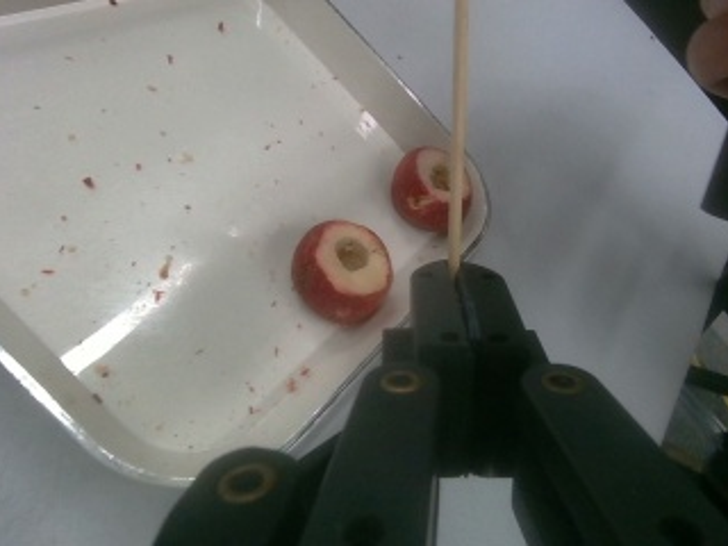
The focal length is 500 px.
What distance is point (119, 419) from the camera at? I need it in centimeters. -> 11.8
Point (396, 415) or the tray floor at (94, 180), farther from camera? -> tray floor at (94, 180)
Work out how far point (203, 267) is from the camera's viewpoint. I need it in centimeters. -> 14.2
